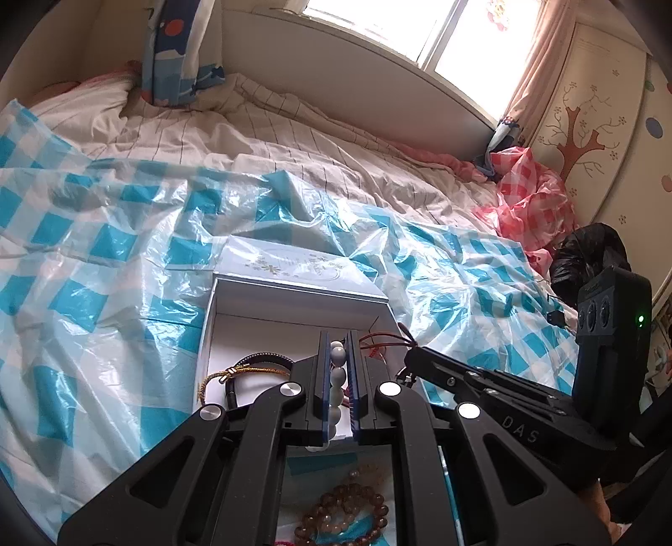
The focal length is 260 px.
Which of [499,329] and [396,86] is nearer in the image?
[499,329]

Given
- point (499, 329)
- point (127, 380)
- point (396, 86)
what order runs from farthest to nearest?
1. point (396, 86)
2. point (499, 329)
3. point (127, 380)

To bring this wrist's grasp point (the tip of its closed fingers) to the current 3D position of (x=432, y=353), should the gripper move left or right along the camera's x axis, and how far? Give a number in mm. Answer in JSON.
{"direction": "right", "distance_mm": 63}

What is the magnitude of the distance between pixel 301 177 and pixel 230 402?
0.413 m

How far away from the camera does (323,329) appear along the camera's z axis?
0.890ft

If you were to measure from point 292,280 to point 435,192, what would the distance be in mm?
685

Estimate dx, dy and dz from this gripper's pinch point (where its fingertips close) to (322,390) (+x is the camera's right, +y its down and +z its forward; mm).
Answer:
(-3, 3, -52)

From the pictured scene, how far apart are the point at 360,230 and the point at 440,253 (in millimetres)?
177

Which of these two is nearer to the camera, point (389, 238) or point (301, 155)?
point (389, 238)

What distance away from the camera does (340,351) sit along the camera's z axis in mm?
114

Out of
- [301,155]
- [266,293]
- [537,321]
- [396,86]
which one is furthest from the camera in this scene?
[396,86]

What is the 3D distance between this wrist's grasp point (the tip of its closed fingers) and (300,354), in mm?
118

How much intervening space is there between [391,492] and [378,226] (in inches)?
15.89

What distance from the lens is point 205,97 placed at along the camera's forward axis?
589mm

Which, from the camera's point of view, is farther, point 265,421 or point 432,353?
point 432,353

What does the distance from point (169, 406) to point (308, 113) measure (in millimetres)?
874

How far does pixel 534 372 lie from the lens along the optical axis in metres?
0.302

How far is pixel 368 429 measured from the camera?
0.206ft

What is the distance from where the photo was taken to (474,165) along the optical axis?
105.8cm

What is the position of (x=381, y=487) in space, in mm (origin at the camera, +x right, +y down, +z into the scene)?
(39, 176, 156)

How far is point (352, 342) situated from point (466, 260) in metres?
0.543

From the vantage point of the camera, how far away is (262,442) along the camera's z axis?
55 millimetres

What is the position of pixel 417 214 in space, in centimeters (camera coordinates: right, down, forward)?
(21.9, -15.4, 64.6)

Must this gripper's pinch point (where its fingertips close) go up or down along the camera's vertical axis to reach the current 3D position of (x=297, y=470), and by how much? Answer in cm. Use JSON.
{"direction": "down", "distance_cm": 11.1}

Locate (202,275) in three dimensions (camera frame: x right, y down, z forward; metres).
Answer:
(-0.142, 0.002, 0.255)

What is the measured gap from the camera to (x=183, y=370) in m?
0.170

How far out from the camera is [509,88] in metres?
0.913
